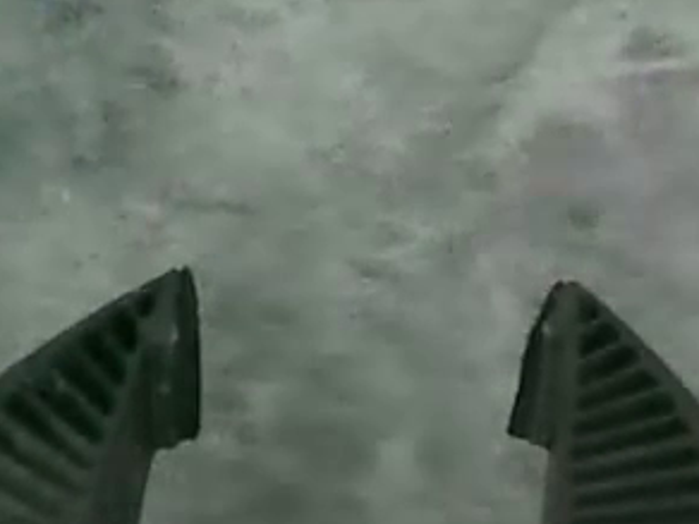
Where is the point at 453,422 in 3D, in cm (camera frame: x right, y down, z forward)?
(1.4, 2.2, 15.7)

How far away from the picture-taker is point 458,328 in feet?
0.521

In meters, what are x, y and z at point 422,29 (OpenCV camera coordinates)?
(0.011, -0.035, 0.162)

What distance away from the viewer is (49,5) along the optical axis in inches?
5.76

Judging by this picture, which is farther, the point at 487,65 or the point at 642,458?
the point at 487,65

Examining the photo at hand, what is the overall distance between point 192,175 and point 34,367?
48 mm

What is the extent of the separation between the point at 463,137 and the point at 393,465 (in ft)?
0.157

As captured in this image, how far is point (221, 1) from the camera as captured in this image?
0.153 metres

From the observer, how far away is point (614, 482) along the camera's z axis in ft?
0.332

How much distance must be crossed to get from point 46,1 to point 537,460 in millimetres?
94

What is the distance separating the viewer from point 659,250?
0.169 meters

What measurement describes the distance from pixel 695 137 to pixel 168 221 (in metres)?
0.083

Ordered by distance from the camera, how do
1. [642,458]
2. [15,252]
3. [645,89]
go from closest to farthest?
[642,458], [15,252], [645,89]

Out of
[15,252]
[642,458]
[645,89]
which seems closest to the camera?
[642,458]

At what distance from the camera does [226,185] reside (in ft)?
0.495

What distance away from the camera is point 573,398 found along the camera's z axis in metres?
0.112

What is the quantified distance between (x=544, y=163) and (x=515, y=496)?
0.048 meters

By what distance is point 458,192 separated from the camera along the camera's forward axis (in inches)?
6.32

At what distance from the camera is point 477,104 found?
16.3cm

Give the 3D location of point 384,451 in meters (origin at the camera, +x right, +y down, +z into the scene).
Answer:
(0.005, 0.026, 0.154)

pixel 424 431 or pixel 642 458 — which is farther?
pixel 424 431

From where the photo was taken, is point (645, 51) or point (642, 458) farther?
point (645, 51)

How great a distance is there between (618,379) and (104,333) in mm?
53
